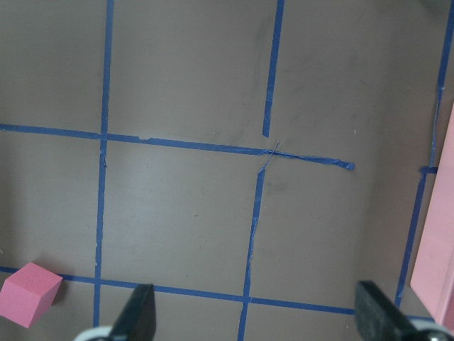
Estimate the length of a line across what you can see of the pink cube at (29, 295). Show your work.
Real span ≈ 7.6 cm
Opposite edges: (4, 283), (50, 305)
Apparent span = √((50 - 4)² + (305 - 283)²) = 51 px
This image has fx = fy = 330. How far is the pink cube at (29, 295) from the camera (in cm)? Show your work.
Depth = focal length × real span / apparent span = 330 × 7.6 / 51 = 49.2 cm
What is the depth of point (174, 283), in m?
0.528
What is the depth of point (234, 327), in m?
0.533
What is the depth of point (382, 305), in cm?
12.2
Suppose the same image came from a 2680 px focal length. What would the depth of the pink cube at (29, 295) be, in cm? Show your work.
Depth = focal length × real span / apparent span = 2680 × 7.6 / 51 = 399.4 cm
